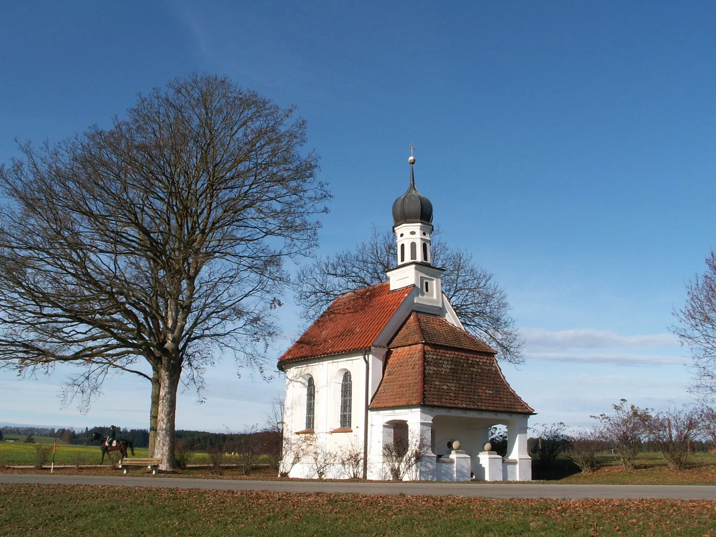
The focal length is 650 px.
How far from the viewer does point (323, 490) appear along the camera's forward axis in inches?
617

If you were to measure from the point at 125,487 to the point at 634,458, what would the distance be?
71.1ft

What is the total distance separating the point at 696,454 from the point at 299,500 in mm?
27543

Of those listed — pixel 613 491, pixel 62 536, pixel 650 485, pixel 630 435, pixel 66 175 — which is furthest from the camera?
pixel 630 435

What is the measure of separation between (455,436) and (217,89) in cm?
1675

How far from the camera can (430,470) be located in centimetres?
2312

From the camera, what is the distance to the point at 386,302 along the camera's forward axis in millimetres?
29625

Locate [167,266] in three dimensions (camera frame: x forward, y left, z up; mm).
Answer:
(24969, 7263, 87)

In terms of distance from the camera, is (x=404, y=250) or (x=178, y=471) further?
(x=404, y=250)

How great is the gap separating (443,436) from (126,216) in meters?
14.9

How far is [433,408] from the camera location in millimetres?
23625

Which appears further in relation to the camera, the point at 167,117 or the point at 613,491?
the point at 167,117

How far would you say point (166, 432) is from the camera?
79.3 ft

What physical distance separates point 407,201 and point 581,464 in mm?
14046

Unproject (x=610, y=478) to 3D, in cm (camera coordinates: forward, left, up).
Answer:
(2455, -951, -790)

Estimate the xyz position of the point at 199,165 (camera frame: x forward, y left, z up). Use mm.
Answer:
(25594, 6226, 4034)

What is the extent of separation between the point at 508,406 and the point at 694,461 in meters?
9.72

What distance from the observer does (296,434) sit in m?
30.1

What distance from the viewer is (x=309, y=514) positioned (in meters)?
12.0

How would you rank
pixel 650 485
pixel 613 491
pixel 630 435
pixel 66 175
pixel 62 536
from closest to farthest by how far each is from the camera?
pixel 62 536 → pixel 613 491 → pixel 650 485 → pixel 66 175 → pixel 630 435

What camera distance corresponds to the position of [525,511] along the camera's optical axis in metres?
11.6

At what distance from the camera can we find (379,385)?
1048 inches

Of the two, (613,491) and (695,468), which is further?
(695,468)
